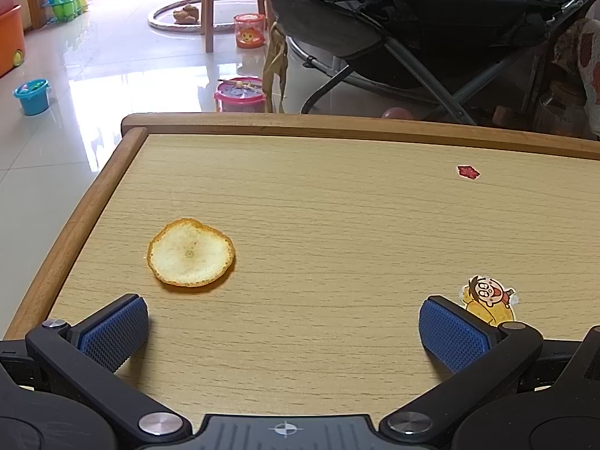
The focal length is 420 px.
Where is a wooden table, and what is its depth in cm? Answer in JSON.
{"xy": [349, 204], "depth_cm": 22.4}
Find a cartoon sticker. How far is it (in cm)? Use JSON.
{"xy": [489, 299], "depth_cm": 17.1}
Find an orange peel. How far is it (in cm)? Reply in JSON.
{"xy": [192, 254], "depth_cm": 18.8}
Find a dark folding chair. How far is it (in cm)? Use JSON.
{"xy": [451, 1], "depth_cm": 60.8}
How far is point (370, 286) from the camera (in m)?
0.18
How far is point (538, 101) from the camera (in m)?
1.10
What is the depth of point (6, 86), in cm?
157.2
